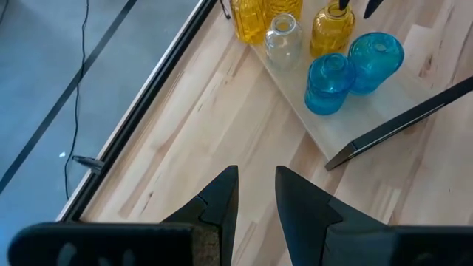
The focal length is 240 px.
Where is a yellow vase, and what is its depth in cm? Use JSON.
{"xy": [334, 21], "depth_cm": 35.1}
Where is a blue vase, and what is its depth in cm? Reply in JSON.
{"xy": [377, 51], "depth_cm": 31.0}
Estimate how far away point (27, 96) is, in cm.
174.8
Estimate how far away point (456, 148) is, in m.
0.383
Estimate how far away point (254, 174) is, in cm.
43.4
